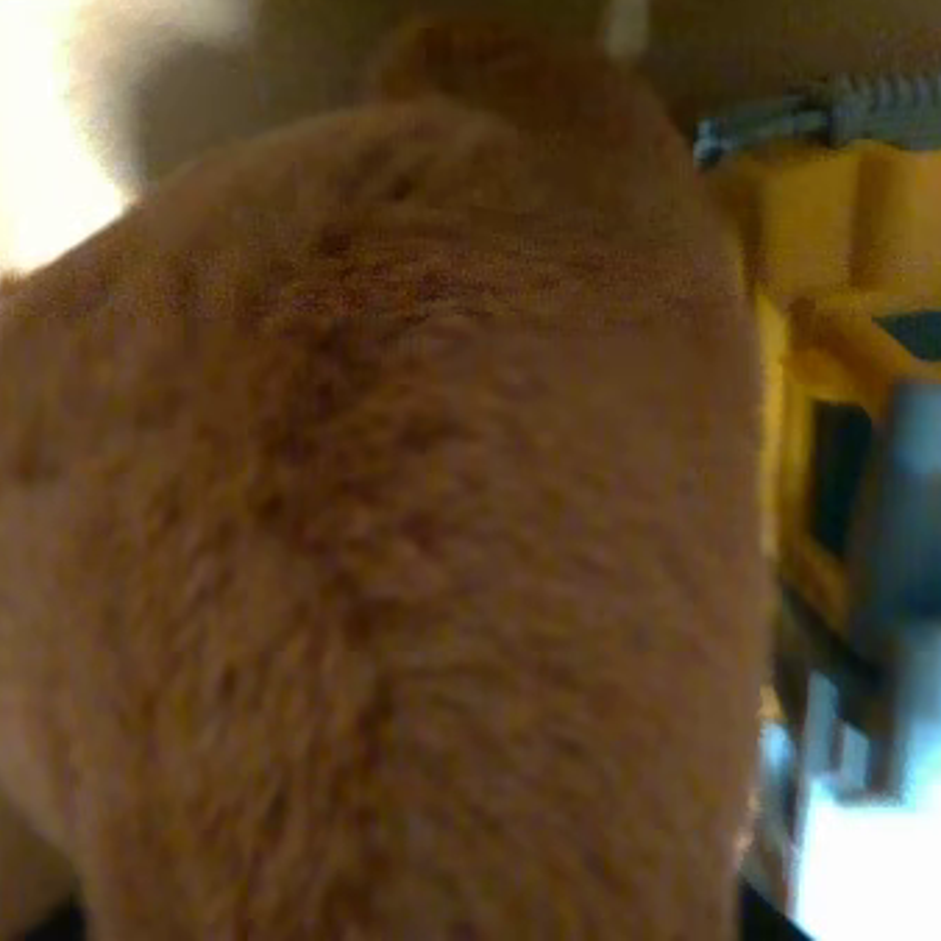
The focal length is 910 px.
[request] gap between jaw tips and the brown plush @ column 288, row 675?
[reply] 38 millimetres
